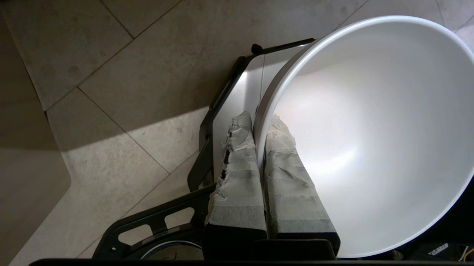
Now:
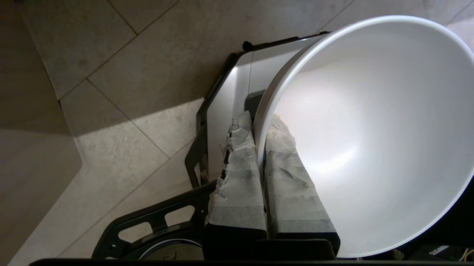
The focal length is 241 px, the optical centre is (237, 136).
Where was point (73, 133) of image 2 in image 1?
[61, 147]
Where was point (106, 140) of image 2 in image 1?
[99, 155]
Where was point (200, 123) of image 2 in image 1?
[205, 135]
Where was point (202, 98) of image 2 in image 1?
[206, 107]
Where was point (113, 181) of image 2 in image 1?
[106, 201]
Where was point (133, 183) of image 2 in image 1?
[129, 201]
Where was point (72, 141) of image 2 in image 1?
[59, 157]
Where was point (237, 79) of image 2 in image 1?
[247, 85]
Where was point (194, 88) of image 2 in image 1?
[197, 97]
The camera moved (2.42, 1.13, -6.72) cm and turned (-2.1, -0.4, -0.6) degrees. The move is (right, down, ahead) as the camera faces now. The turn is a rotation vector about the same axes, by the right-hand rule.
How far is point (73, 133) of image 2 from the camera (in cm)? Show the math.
Match in image 1: (61, 147)
Lens distortion: small
Without the rotation = (61, 147) rotated by (2.1, 0.4, 0.6) degrees = (64, 136)
Disparity in x = 64 - 73 = -9 px, too small to triangulate
Depth: about 67.7 cm
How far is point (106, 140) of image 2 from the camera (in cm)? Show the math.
Match in image 1: (99, 155)
Lens distortion: small
Without the rotation = (99, 155) rotated by (2.1, 0.4, 0.6) degrees = (101, 145)
Disparity in x = 101 - 106 = -5 px, too small to triangulate
Depth: about 70.8 cm
